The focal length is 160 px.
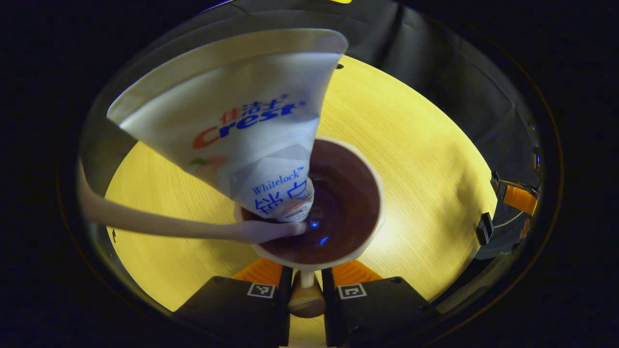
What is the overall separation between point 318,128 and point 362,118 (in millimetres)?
84

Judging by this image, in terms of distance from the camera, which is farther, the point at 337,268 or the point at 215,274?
the point at 215,274

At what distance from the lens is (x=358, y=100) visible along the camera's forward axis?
0.252 metres

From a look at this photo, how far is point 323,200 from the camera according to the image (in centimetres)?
13.4

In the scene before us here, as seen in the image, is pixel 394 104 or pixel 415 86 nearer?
pixel 394 104

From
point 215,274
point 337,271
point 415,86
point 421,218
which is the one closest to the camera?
point 337,271

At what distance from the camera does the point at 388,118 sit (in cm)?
23.9

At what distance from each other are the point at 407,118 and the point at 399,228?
24.0 cm

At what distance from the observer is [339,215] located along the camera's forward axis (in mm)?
128

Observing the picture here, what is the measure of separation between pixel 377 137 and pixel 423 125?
0.462 ft

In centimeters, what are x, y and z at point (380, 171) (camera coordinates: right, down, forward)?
(9.9, -1.1, 20.0)

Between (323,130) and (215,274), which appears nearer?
(215,274)

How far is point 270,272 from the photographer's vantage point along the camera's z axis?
82mm

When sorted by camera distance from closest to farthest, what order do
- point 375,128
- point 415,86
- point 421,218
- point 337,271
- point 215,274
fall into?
point 337,271
point 215,274
point 421,218
point 375,128
point 415,86

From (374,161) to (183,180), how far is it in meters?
0.292

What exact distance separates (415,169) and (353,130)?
121 mm

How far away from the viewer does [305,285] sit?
7.6cm

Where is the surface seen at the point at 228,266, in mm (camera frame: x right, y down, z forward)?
(-100, 123, 145)

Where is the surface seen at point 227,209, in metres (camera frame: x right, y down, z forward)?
(-0.108, 0.045, 0.181)

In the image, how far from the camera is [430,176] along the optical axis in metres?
0.201

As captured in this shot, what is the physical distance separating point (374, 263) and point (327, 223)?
105mm

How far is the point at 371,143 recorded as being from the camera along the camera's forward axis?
0.216 meters

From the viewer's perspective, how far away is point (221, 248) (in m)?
0.153
